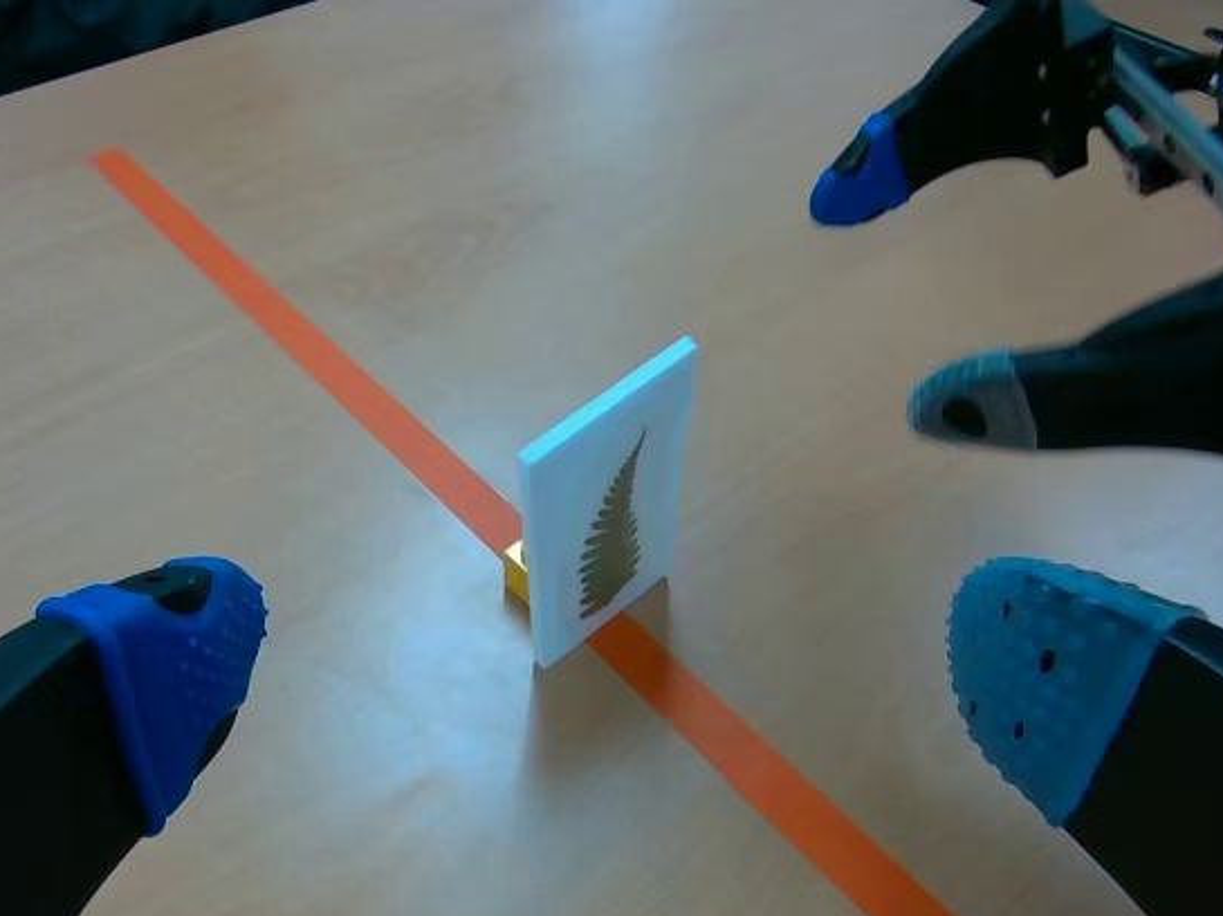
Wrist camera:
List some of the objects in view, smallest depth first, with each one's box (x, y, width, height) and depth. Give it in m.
white rectangular card: [518, 339, 180, 328], 0.260 m
yellow block: [503, 541, 27, 65], 0.310 m

